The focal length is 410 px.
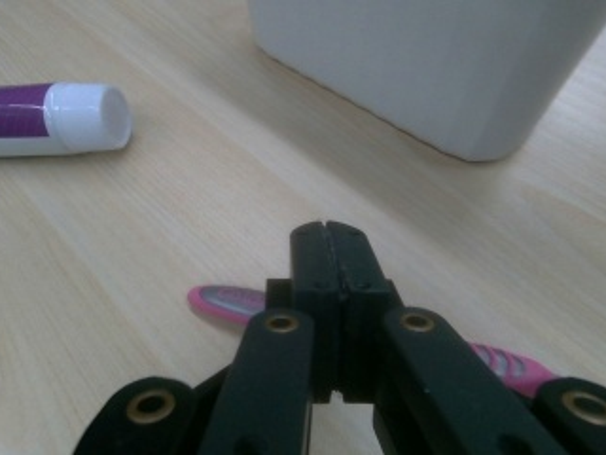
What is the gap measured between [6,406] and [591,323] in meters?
0.199

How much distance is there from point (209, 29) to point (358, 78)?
0.323 feet

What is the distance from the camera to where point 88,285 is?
15.1 centimetres

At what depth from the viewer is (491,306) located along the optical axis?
148mm

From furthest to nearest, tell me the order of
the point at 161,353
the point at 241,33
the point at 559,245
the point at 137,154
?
the point at 241,33 → the point at 137,154 → the point at 559,245 → the point at 161,353

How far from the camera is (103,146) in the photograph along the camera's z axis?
171 mm

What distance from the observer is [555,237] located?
0.161 m

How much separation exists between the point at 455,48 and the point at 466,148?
1.71 inches

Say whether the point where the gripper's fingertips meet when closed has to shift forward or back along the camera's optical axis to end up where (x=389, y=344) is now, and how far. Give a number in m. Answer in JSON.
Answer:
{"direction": "back", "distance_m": 0.045}

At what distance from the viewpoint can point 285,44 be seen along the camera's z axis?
0.193 m

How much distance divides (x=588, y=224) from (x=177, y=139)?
17.4 centimetres

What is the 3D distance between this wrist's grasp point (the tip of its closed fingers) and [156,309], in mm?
70

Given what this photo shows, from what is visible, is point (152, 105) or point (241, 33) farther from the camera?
point (241, 33)

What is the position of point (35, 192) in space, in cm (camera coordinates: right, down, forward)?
(-11.5, -1.5, 17.1)

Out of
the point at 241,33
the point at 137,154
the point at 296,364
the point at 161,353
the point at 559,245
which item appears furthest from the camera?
the point at 241,33

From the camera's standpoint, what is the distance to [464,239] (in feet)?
0.527

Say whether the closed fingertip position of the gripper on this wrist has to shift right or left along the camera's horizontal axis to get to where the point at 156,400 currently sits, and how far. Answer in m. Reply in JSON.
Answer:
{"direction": "left", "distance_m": 0.025}

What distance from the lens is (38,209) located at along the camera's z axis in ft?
0.548

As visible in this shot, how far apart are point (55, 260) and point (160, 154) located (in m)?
0.061

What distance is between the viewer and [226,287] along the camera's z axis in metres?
0.148

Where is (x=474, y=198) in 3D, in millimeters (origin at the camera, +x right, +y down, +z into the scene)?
(69, -12, 170)

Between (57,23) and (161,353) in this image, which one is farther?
(57,23)

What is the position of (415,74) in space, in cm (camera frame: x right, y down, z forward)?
(4.3, -5.8, 15.9)

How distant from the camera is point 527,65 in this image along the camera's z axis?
5.17 inches

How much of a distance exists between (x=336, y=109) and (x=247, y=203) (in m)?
0.065

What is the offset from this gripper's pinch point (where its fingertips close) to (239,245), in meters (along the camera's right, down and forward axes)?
(-0.029, 0.001, 0.046)

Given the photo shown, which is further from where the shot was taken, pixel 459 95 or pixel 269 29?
pixel 269 29
